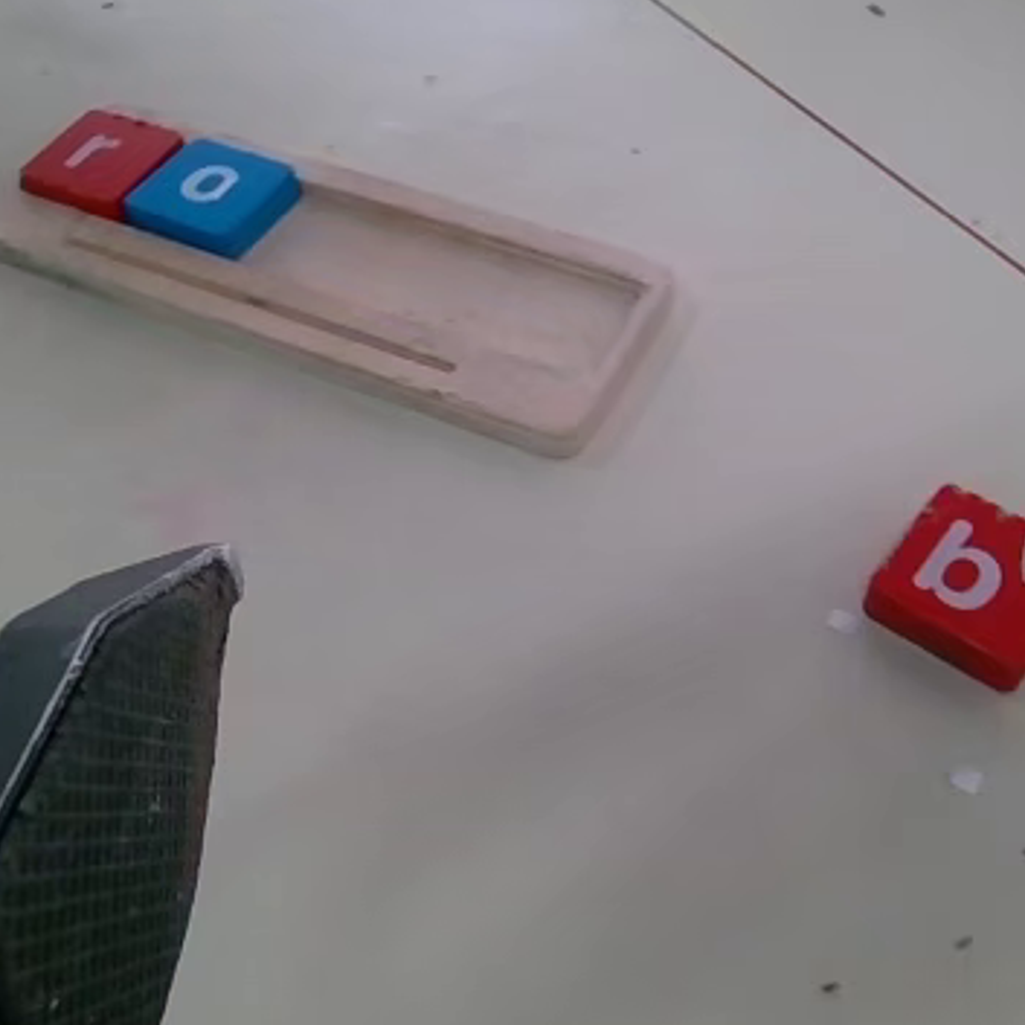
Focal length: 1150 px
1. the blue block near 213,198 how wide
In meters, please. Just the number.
0.033
